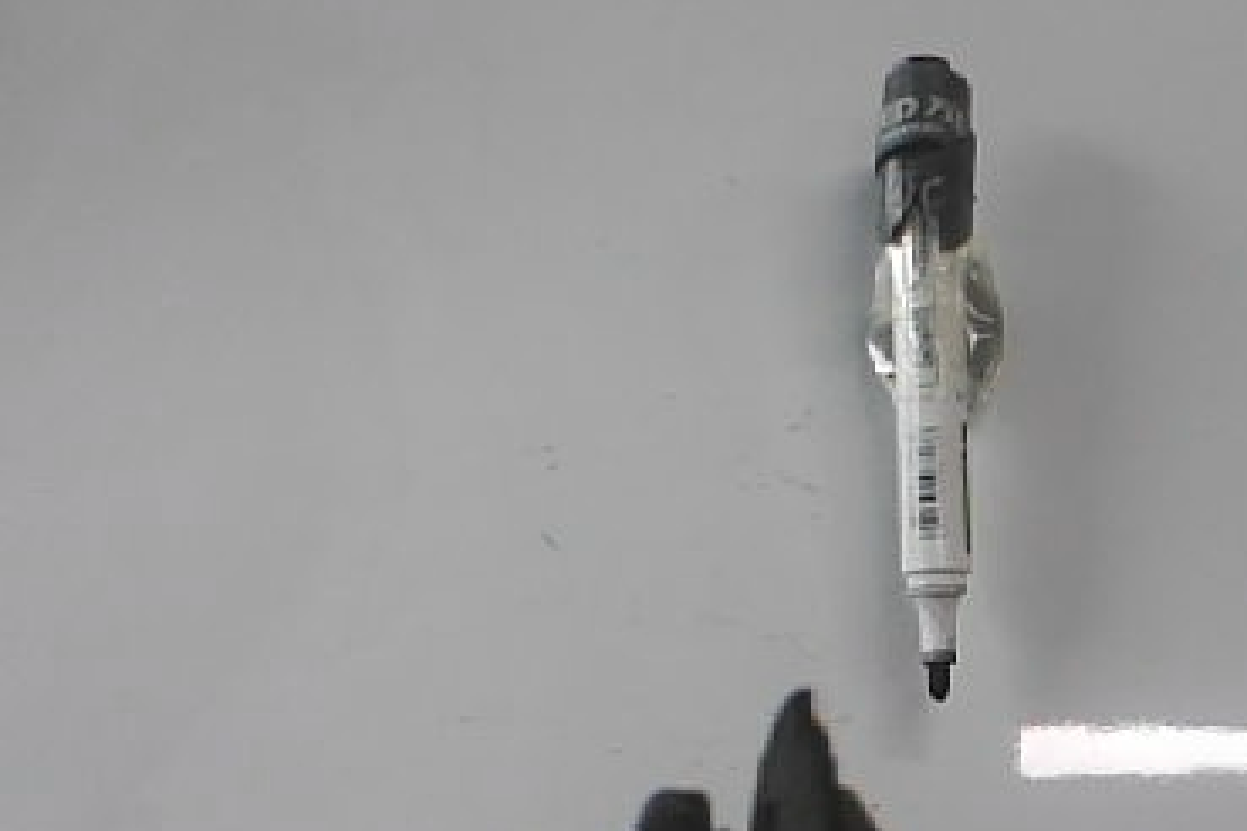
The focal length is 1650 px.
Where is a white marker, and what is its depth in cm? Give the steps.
Position in the image: (934, 302)
Edges: (936, 59), (936, 697)
Apparent size = 697 − 59 = 638 px
Physical size ≈ 13.0 cm
Distance = focal length × physical size ÷ apparent size = 1650 × 13.0 ÷ 638 = 33.6 cm
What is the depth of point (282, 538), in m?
0.375
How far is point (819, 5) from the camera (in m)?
0.391
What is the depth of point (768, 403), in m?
0.373
